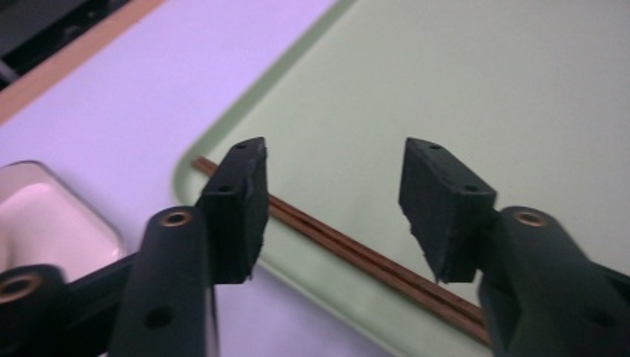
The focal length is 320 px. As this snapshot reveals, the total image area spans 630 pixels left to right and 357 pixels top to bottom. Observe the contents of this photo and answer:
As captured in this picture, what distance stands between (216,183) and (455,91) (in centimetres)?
19.9

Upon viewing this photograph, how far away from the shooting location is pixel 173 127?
25.2 cm

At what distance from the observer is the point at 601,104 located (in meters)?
0.201

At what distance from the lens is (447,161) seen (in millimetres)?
93

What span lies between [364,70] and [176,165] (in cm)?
15.6

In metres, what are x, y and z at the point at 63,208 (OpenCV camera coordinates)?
(-0.175, 0.021, 0.222)

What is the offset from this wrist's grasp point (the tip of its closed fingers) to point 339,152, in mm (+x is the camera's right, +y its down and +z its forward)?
(11, -13, 104)

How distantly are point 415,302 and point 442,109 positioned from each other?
0.429 feet

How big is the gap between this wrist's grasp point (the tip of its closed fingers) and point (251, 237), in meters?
0.036

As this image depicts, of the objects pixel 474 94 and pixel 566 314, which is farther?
pixel 474 94

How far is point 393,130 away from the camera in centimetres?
21.5

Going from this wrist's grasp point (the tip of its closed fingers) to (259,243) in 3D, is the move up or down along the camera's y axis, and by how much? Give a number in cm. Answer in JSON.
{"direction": "down", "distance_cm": 2.4}

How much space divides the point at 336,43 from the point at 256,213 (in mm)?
226

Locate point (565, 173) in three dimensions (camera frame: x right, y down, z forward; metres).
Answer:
(0.140, -0.003, 0.179)

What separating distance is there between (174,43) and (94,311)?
0.317 metres

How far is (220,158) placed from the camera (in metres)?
0.222

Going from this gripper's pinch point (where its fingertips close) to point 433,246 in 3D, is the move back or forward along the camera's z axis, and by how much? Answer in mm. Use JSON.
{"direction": "back", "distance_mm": 18}

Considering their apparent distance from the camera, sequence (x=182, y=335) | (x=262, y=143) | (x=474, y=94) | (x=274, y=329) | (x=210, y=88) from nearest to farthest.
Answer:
1. (x=182, y=335)
2. (x=262, y=143)
3. (x=274, y=329)
4. (x=474, y=94)
5. (x=210, y=88)

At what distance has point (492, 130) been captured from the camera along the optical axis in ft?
0.667

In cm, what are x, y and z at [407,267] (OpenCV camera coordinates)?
(4.7, 4.5, 16.4)

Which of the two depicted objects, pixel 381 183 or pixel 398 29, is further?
pixel 398 29

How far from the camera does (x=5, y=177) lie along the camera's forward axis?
0.779ft

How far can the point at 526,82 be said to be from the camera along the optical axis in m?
0.221

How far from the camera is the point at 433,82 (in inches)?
9.22

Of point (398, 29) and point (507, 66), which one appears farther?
point (398, 29)

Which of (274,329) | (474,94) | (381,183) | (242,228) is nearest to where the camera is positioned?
(242,228)

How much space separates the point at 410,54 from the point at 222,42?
0.580 feet
